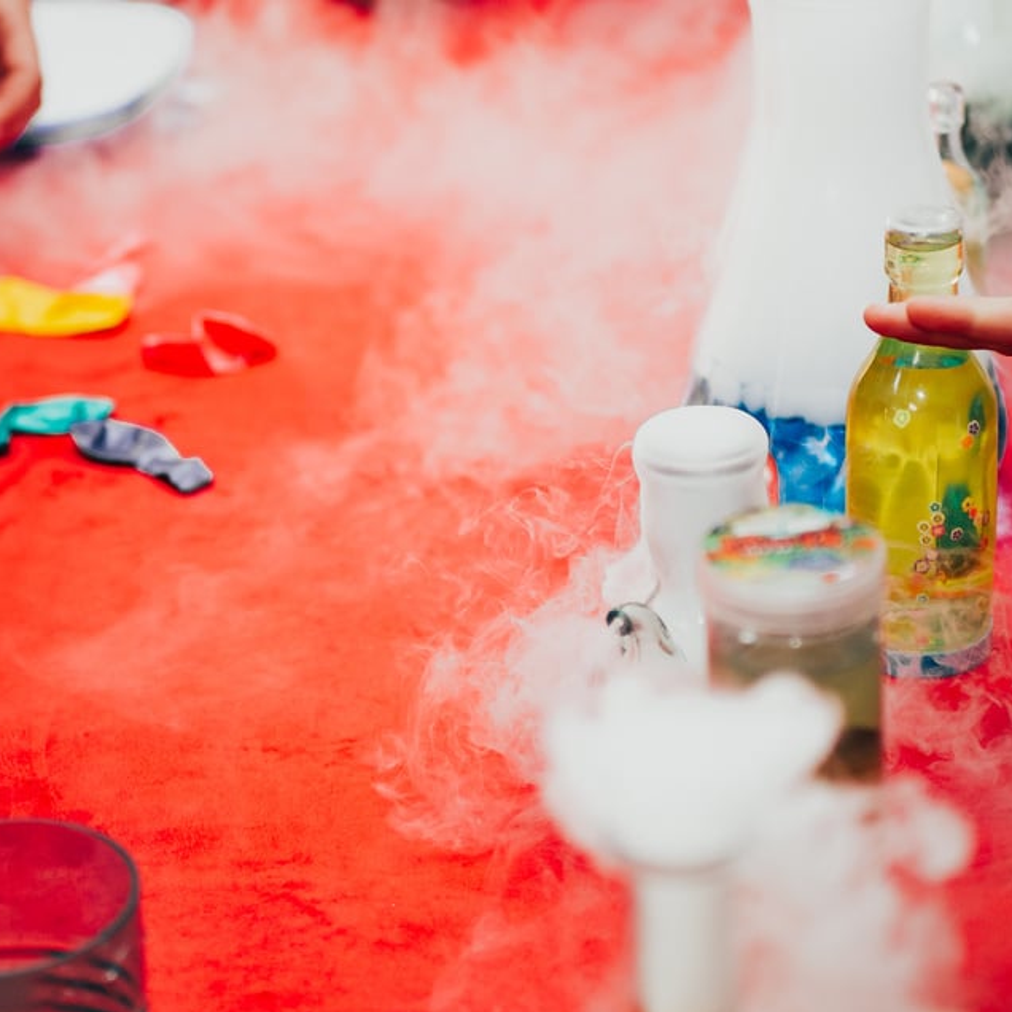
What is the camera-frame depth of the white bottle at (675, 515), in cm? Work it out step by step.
Edges: (714, 405), (662, 659)
Physical size across the line of sight ≈ 14.9 cm
Size in the image = √((714 − 662)² + (659 − 405)²) = 259 px
Focal length ≈ 1700 px
Depth = focal length × physical size ÷ size in the image = 1700 × 14.9 ÷ 259 = 97.8 cm
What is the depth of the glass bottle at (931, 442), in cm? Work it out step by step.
Edges: (922, 207), (922, 677)
Physical size across the line of sight ≈ 28.4 cm
Size in the image = 677 − 207 = 470 px
Depth = focal length × physical size ÷ size in the image = 1700 × 28.4 ÷ 470 = 102.7 cm
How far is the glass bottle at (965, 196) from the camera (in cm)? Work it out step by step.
Edges: (945, 80), (981, 289)
Physical size across the line of sight ≈ 16.3 cm
Size in the image = √((981 − 945)² + (289 − 80)²) = 212 px
Depth = focal length × physical size ÷ size in the image = 1700 × 16.3 ÷ 212 = 130.7 cm
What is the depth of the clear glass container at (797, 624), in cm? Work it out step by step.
Edges: (823, 510), (825, 777)
Physical size across the line of sight ≈ 12.5 cm
Size in the image = √((825 − 823)² + (777 − 510)²) = 267 px
Depth = focal length × physical size ÷ size in the image = 1700 × 12.5 ÷ 267 = 79.6 cm
